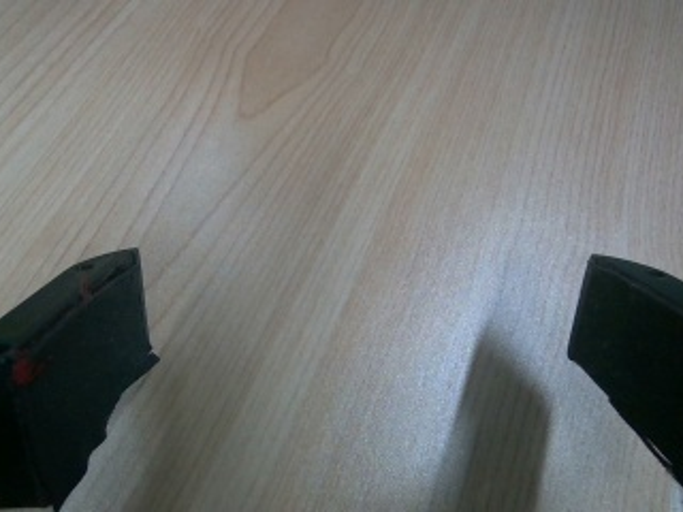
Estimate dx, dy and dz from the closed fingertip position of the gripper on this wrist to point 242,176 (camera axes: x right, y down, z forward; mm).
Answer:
(-30, -29, 8)

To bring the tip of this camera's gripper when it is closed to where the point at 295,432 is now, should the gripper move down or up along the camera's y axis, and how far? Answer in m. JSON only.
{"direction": "down", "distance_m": 0.029}

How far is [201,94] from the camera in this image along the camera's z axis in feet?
0.43

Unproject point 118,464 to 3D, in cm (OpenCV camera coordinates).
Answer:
(-4.5, 4.2, 9.0)

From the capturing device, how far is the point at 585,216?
0.13m

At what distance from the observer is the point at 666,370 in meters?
0.07

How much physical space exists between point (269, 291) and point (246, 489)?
4.2cm

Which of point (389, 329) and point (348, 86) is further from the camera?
point (348, 86)

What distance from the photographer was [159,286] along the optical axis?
0.11m

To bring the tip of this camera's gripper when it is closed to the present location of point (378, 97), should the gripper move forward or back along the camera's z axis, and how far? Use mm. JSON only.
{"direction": "forward", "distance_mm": 25}

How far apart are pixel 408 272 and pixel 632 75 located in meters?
0.11

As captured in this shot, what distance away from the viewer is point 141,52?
137 millimetres

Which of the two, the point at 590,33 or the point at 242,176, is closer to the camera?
the point at 242,176

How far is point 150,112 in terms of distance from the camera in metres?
0.13

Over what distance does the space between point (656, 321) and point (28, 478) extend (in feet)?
0.31

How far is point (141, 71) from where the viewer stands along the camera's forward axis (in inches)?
5.27

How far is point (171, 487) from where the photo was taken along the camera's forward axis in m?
0.09

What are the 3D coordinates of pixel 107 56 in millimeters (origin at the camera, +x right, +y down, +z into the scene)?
(-71, -60, 135)

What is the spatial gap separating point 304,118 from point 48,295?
0.09 meters

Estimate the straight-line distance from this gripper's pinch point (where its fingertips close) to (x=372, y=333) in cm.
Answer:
1.3

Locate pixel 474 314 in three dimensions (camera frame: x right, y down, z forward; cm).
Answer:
(3.2, 1.4, 11.3)

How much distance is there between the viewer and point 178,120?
12.8cm

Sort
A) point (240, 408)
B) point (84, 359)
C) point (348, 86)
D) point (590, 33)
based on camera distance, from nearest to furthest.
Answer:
point (84, 359)
point (240, 408)
point (348, 86)
point (590, 33)

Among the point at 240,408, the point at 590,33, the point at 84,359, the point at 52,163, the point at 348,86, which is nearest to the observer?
the point at 84,359

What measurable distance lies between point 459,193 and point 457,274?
0.079ft

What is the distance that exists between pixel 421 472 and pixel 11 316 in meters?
0.08

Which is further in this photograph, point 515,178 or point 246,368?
point 515,178
